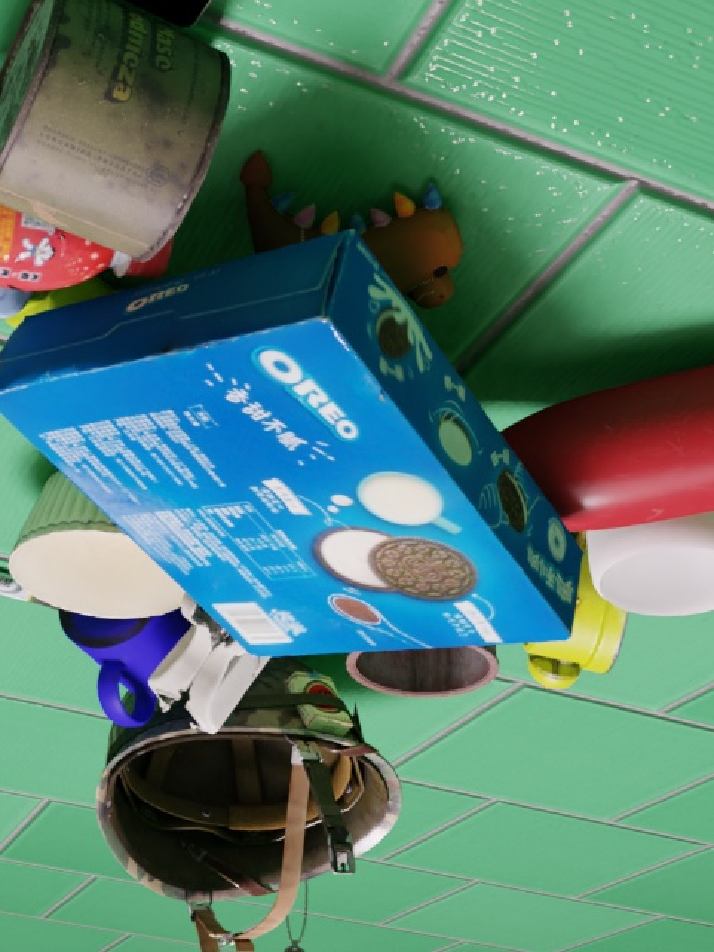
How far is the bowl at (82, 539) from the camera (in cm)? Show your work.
Edge pixels: (47, 479), (180, 608)
Real span ≈ 11.4 cm
Span in the image = √((180 - 47)² + (608 - 479)²) = 185 px
Focal length ≈ 1360 px
Depth = focal length · real span / span in the image = 1360 · 11.4 / 185 = 83.8 cm
